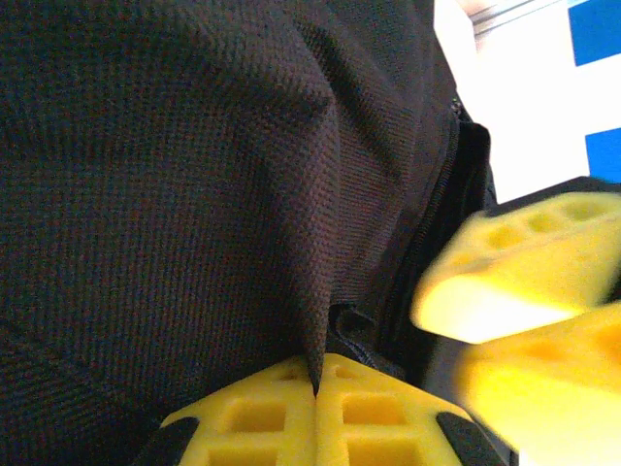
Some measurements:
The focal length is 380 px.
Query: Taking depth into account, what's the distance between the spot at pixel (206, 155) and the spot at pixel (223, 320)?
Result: Roughly 3.3 cm in a straight line.
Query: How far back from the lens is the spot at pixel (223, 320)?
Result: Its depth is about 7.8 cm.
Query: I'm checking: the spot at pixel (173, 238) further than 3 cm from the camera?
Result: yes
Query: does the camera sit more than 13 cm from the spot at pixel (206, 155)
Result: no
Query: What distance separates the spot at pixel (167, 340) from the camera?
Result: 6.9 cm from the camera.
